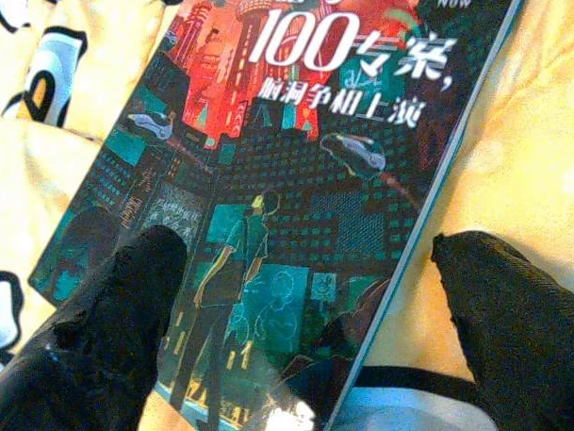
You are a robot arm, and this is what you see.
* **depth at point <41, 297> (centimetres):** 18
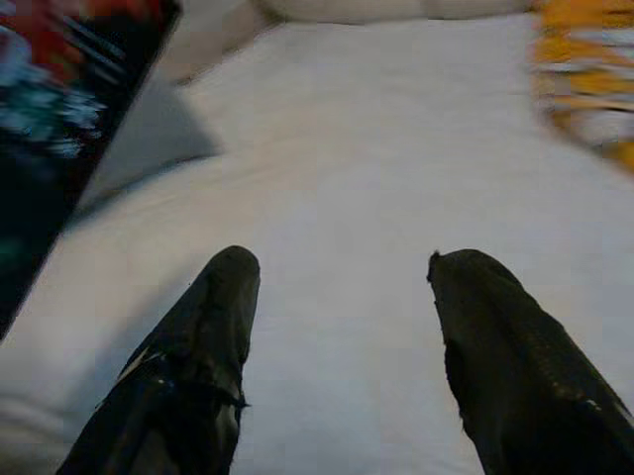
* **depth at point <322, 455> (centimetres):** 26
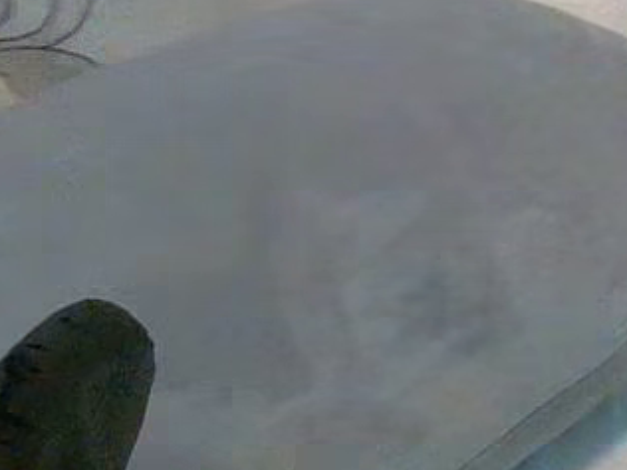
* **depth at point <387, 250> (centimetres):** 24
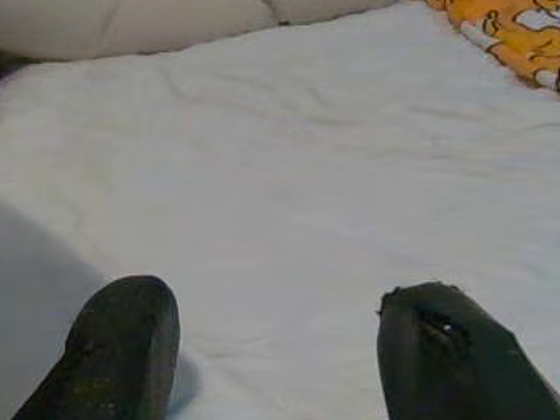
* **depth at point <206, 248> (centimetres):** 50
